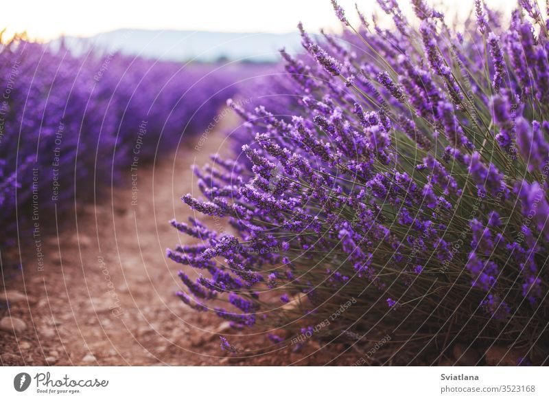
- the pebble located at <502, 357> depth from viewpoint (cm): 100.0
- point <466, 343> z distance from camera (cm): 105.1
- camera-to-point <439, 332> distance (cm): 106.0
- range to point <465, 209> (cm): 99.5
- viewer distance to point <233, 170> (cm): 123.9
- point <465, 209> to the pebble located at <502, 357> straight line (cm): 27.1
- spatial distance point <466, 343> to point <233, 170> (cm): 58.9
